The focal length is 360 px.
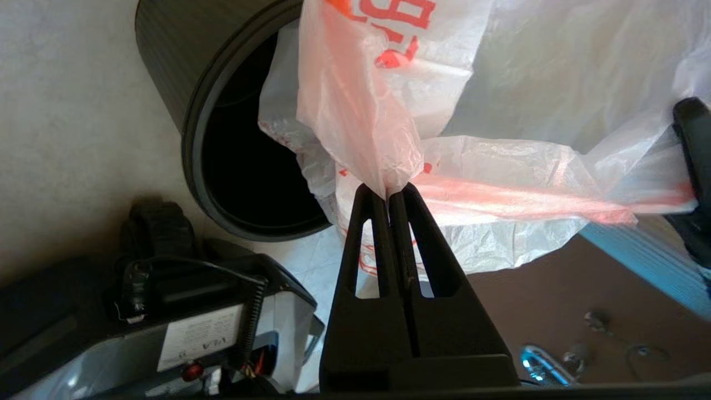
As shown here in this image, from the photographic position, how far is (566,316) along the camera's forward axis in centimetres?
94.9

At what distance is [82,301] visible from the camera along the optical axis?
0.373m

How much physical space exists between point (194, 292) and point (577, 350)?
946 millimetres

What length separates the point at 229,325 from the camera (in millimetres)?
449

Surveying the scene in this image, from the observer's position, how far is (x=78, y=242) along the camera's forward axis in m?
0.522

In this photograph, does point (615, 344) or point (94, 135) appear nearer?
point (94, 135)

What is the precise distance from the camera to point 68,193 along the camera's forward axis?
47.7cm

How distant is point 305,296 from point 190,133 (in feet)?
1.062

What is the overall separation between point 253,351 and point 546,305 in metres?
0.830

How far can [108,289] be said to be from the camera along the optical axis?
0.391 m

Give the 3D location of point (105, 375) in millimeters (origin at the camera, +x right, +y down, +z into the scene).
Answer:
(-259, 179, 372)

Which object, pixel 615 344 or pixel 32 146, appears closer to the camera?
pixel 32 146

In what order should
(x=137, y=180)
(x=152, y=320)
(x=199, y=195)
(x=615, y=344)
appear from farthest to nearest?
(x=615, y=344)
(x=137, y=180)
(x=152, y=320)
(x=199, y=195)

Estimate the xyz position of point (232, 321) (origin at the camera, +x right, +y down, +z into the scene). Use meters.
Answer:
(-0.153, 0.147, 0.449)

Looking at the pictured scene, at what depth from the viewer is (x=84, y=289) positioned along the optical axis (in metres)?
0.391

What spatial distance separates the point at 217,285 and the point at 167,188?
8.72 inches

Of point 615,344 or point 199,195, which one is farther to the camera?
point 615,344

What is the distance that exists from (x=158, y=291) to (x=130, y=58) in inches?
10.89

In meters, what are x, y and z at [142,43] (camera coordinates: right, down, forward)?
(-0.228, -0.173, 0.385)

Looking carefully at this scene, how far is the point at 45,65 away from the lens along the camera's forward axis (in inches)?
15.17

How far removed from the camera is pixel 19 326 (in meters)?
0.366

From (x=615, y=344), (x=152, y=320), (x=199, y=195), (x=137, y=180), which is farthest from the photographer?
(x=615, y=344)
